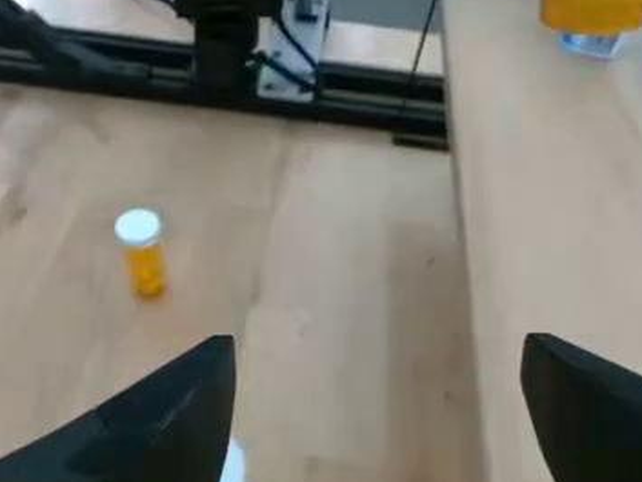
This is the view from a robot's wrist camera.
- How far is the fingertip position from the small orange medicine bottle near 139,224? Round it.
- 28cm.
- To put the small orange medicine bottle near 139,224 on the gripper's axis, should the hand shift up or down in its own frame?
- Down.
